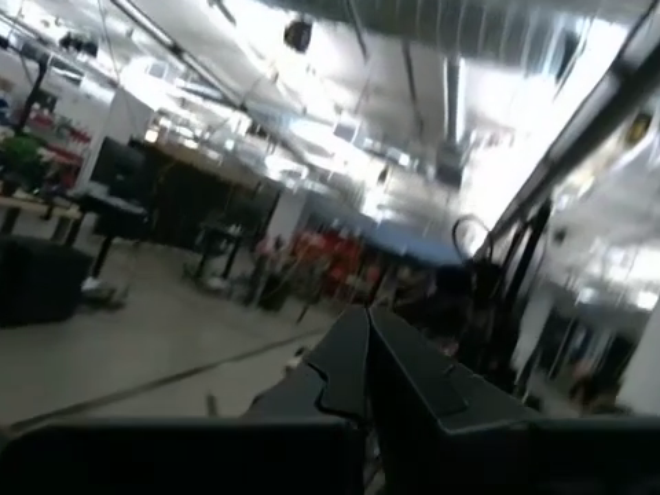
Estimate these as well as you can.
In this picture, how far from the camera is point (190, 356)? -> I'd estimate 380.0cm.
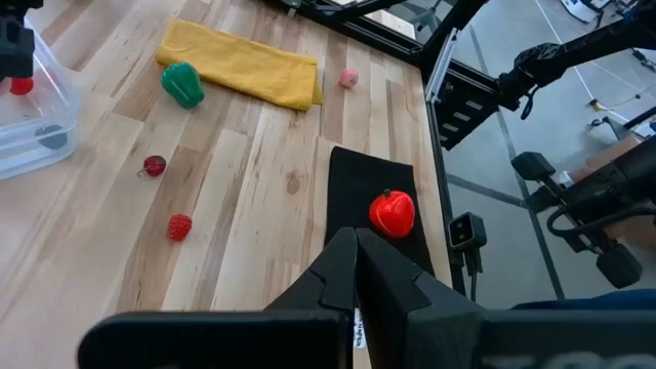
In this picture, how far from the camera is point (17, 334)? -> I'd estimate 26.7cm.
